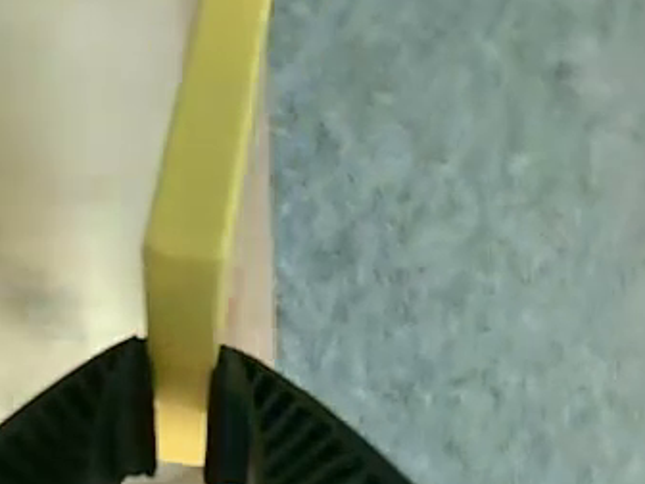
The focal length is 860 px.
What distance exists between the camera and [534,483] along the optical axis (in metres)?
0.268

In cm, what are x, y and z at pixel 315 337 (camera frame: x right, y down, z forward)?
(-0.2, 2.2, 20.5)

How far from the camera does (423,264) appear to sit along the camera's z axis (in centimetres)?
22.9

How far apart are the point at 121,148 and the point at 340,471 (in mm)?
86

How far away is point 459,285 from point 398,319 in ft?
0.082

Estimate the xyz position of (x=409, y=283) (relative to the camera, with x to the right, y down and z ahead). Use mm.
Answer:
(22, 10, 226)

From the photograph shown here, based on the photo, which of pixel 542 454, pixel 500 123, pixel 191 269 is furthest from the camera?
pixel 542 454

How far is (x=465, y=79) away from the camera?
23.6 centimetres

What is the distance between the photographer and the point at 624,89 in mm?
288

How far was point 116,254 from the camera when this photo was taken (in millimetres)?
162

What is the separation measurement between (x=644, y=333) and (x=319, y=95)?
0.162 m

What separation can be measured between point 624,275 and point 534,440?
2.58 inches

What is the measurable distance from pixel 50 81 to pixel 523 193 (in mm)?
149

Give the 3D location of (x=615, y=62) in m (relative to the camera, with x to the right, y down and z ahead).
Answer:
(0.092, -0.057, 0.284)

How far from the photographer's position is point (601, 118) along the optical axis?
280mm

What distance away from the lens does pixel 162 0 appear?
0.537ft

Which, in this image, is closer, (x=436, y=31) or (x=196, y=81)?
(x=196, y=81)

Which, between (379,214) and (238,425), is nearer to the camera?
(238,425)

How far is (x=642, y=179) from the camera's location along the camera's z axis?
29.8 centimetres

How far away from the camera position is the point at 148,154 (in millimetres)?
166

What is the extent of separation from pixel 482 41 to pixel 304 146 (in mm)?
71

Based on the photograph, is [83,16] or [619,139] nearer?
[83,16]

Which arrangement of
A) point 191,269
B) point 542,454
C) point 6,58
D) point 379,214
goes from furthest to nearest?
point 542,454, point 379,214, point 6,58, point 191,269
